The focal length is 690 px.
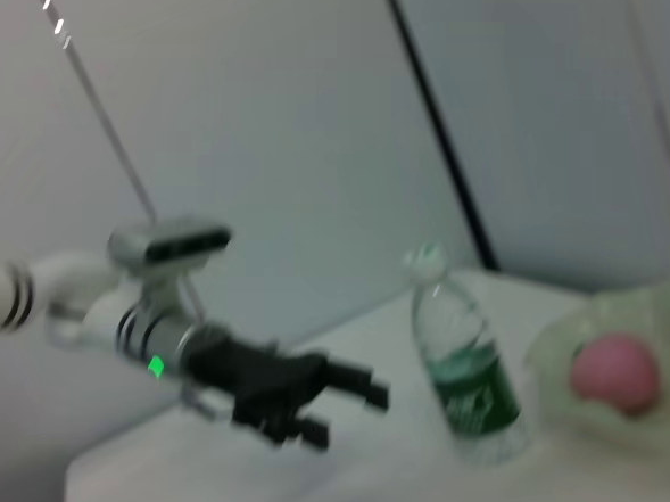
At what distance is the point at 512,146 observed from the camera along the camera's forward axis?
2.727 ft

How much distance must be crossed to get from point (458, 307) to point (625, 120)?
0.27 metres

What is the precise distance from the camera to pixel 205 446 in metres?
0.75

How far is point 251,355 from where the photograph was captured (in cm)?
48.7

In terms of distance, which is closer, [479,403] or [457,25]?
[479,403]

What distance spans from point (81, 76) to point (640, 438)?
2.291ft

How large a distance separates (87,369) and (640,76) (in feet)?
2.26

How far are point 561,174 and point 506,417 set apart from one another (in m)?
0.35

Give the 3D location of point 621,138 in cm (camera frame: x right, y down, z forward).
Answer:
(27.0, -10.6, 65.3)

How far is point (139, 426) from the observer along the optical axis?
0.88m

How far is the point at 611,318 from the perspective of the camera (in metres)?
0.60

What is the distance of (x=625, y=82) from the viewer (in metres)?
0.61

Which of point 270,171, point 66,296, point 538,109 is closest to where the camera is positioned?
point 66,296

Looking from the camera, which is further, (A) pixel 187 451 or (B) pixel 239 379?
(A) pixel 187 451

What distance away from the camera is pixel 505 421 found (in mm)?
516

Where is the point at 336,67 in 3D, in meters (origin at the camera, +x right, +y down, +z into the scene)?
(0.002, -0.245, 0.928)

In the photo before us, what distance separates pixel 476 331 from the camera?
50.5 cm

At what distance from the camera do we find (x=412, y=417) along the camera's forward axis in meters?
0.65

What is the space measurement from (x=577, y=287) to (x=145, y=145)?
0.56 m

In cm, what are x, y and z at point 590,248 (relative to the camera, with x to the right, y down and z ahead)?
(29.1, -0.3, 78.3)

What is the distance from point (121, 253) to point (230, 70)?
434 millimetres

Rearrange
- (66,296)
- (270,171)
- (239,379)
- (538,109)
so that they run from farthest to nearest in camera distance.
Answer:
(270,171) → (538,109) → (66,296) → (239,379)
